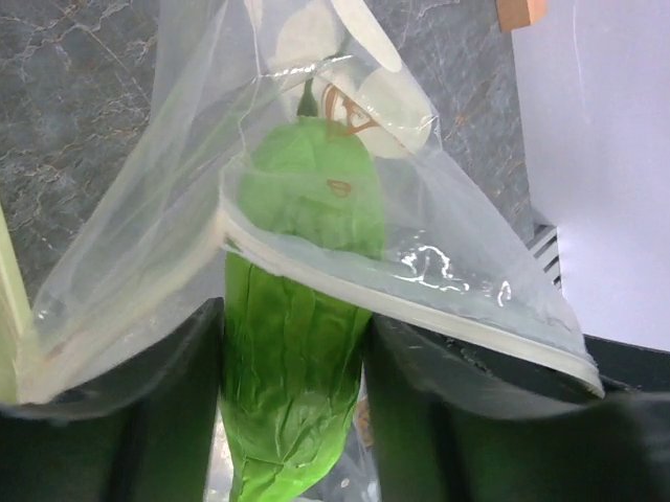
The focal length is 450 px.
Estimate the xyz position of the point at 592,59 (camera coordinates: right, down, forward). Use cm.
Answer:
(24.5, -18.4, 45.2)

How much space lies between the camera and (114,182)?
0.788 ft

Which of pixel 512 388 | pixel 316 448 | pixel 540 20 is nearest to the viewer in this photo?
pixel 512 388

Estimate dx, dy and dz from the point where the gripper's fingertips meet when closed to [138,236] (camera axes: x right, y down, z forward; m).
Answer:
(-0.098, -0.027, 0.102)

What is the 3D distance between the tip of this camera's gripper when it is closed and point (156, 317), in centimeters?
15.5

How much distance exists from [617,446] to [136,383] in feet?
0.231

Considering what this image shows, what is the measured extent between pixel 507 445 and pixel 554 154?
541mm

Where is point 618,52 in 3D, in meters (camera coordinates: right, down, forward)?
(0.259, -0.183, 0.435)

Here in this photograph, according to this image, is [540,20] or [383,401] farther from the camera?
[540,20]

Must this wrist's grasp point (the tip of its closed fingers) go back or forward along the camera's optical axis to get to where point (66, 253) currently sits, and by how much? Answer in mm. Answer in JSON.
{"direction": "forward", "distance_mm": 81}

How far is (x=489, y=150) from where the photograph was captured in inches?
18.24

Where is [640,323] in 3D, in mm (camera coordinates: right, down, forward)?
(363, 87, 567)

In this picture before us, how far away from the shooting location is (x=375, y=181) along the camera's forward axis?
0.132m

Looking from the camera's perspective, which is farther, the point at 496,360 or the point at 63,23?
the point at 63,23

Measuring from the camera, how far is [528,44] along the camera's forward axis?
18.73 inches

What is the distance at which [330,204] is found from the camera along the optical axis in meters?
0.125

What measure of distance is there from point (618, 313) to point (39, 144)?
0.628 metres

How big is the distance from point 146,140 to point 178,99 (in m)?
0.031

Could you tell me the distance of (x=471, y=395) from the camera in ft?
0.244

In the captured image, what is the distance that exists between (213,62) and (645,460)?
0.922ft

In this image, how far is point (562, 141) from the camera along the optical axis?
0.511m

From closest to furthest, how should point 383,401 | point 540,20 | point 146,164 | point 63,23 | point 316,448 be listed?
1. point 383,401
2. point 316,448
3. point 63,23
4. point 146,164
5. point 540,20

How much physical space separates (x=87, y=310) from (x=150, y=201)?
0.228ft

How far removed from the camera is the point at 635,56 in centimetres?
42.8

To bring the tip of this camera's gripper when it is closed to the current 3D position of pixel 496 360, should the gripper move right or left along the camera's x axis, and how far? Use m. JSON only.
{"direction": "right", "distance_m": 0.059}

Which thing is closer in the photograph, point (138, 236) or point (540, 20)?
point (138, 236)

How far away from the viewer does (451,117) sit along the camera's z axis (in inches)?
16.45
